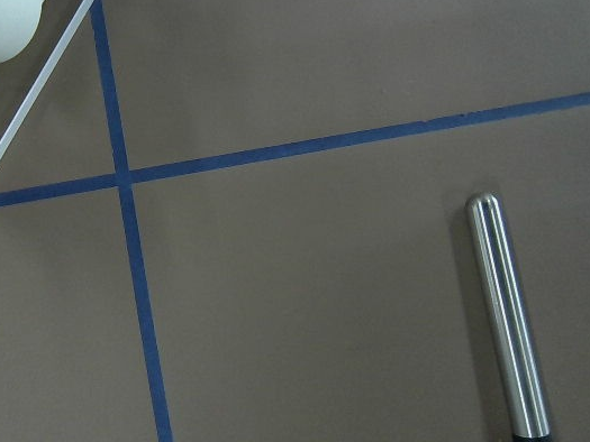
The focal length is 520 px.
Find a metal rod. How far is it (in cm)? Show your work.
Position in the image: (500, 279)
Endpoints: (490, 322), (526, 314)
Size in the image = √((526 − 490)² + (322 − 314)²) = 37 px
Real size ≈ 2.7 cm
Depth = focal length × real size / size in the image = 520 × 2.7 / 37 = 37.9 cm
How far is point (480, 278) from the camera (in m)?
0.40
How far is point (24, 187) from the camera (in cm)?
37.6
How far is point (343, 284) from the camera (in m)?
0.39
